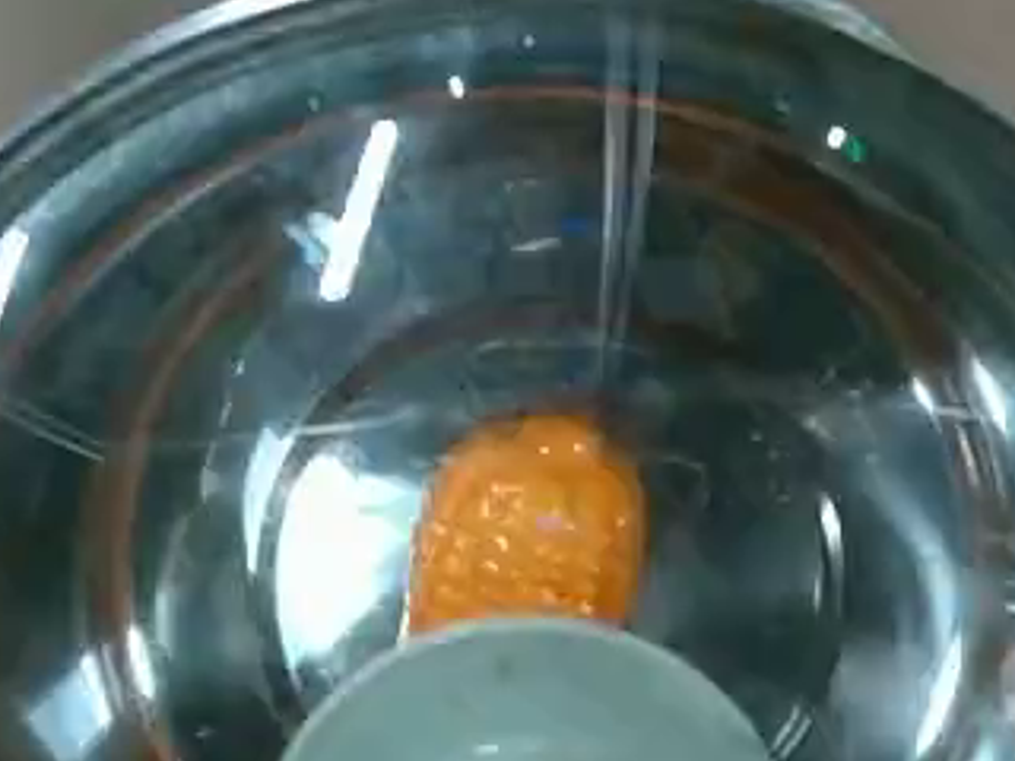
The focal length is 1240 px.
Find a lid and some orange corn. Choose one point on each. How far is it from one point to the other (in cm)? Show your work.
Lid: at (423, 220), depth ≈ 20.3 cm
Orange corn: at (534, 505), depth ≈ 21.0 cm
Gap across the image ≈ 5.1 cm
Depth gap = 21.0 - 20.3 = 0.7 cm
Distance = sqrt(gap across the image^2 + depth gap^2) = sqrt(5.1^2 + 0.7^2) = 5.1 cm
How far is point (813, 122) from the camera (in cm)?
18.3
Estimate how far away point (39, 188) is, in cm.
17.6
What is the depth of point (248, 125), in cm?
18.3
